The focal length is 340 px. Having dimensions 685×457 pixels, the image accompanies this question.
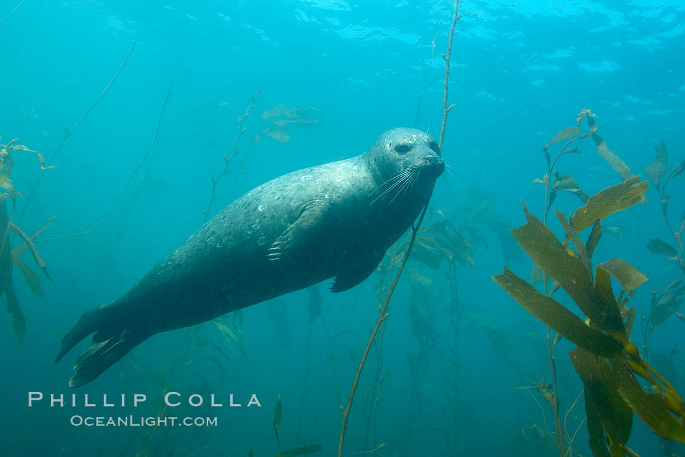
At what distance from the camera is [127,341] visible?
320cm

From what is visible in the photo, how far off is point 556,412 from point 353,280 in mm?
1711

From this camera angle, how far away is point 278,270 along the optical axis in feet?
9.12

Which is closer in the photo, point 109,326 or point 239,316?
point 109,326

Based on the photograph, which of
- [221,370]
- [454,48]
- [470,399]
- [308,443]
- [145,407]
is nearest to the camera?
[221,370]

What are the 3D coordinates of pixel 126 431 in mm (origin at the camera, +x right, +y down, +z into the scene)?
(-7333, 6902, 11594)

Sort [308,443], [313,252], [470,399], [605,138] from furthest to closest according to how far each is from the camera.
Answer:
[605,138]
[470,399]
[308,443]
[313,252]

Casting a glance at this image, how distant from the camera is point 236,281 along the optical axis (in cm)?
292

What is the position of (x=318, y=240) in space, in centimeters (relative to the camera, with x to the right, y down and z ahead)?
(-19, 10, 270)

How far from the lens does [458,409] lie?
26.4 feet

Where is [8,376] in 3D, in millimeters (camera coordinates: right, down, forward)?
(-13771, 6111, 14109)

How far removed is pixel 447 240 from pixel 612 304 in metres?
6.49

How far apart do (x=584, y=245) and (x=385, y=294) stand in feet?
15.7

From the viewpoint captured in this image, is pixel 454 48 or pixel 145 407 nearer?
pixel 145 407

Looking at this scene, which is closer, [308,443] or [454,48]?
[308,443]

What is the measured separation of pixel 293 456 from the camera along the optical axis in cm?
243

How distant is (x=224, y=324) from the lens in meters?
6.16

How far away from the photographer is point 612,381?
132 centimetres

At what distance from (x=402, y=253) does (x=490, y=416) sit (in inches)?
874

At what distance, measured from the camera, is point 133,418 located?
9.79 meters

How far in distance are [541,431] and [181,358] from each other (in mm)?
5926

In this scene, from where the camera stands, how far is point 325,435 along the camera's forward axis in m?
15.8

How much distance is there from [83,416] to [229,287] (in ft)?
39.7
